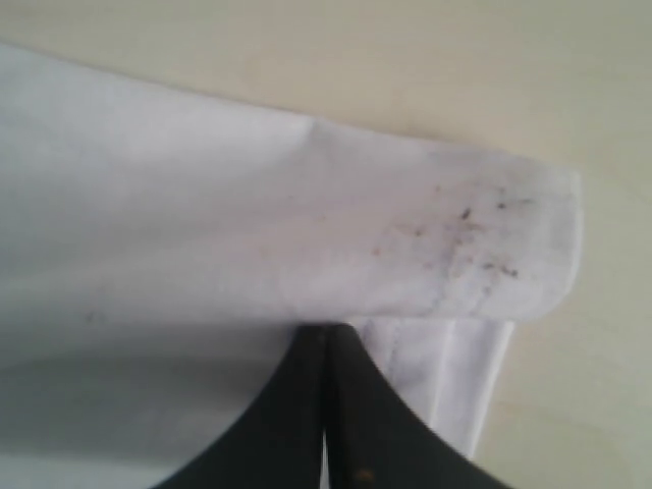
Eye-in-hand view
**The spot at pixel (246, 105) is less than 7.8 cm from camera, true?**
nope

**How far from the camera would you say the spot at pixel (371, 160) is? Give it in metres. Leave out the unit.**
0.115

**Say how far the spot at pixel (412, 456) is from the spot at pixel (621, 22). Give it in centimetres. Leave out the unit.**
11.4

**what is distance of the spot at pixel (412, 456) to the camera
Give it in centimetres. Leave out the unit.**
6.8

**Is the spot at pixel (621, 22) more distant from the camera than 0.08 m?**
yep

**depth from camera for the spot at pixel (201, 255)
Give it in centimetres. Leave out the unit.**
11.2

